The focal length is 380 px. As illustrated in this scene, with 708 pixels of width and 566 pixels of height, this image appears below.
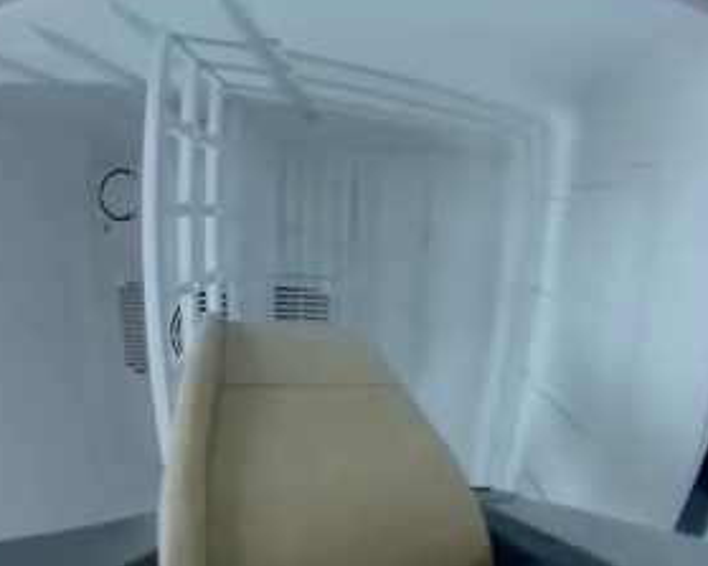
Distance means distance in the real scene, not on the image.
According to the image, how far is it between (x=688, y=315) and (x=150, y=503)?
44.1 centimetres

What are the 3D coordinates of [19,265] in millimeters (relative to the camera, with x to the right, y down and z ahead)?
(-253, -15, 239)

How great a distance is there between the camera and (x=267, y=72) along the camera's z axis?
179 mm

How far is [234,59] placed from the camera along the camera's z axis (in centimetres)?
16.2

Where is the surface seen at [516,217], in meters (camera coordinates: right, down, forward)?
(0.126, -0.052, 0.283)

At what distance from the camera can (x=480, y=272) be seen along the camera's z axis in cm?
30.0

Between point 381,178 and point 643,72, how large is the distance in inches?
7.69

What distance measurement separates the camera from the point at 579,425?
0.604ft

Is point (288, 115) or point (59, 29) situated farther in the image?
point (288, 115)

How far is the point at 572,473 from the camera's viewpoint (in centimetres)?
18.3

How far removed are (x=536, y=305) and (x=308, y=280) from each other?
179 mm

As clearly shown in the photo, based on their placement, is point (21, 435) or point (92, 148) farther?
point (92, 148)

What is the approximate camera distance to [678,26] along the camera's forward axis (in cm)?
9.2

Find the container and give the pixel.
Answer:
(315, 531)

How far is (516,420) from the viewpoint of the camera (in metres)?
0.271

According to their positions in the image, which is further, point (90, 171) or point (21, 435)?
point (90, 171)

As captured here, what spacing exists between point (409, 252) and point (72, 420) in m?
0.333

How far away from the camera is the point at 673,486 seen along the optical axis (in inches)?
4.32
